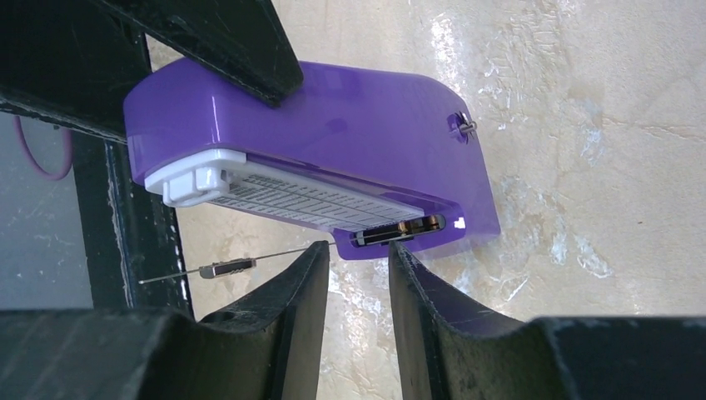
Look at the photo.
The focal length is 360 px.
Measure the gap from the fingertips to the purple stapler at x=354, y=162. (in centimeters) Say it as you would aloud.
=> five centimetres
